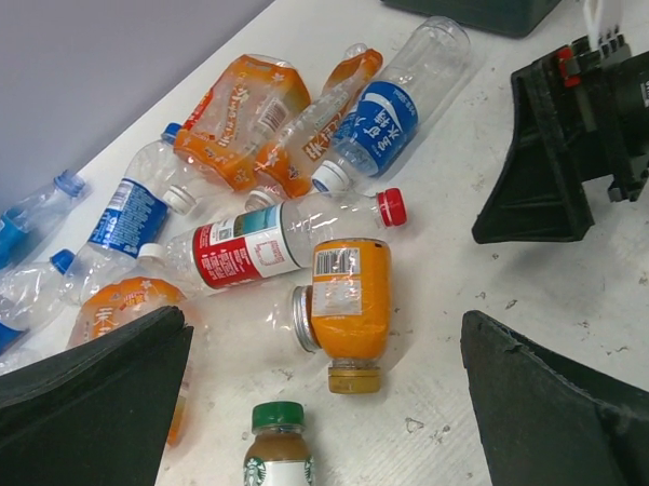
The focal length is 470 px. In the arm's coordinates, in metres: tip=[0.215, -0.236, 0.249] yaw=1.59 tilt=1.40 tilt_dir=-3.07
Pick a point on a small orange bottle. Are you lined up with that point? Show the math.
Small orange bottle: at (351, 265)
Where the gripper would land, going straight down: (426, 437)
Error right in the picture ≈ -0.035 m
Error up in the picture ≈ 0.112 m
Picture right, in the arm's axes = (cos(yaw), sin(yaw)) = (cos(1.59), sin(1.59)) = (-0.019, 1.000)
Picture up, in the arm's axes = (-sin(yaw), cos(yaw)) = (-1.000, -0.019)
Move = error right · picture right + error up · picture up = -0.035 · (-0.019, 1.000) + 0.112 · (-1.000, -0.019) = (-0.111, -0.037) m
New position = tip + move = (0.215, -0.236) + (-0.111, -0.037) = (0.104, -0.273) m
Length of the move = √((-0.111)² + (-0.037)²) = 0.117 m
Lined up (within 0.02 m)? 0.117 ≥ 0.02, so no
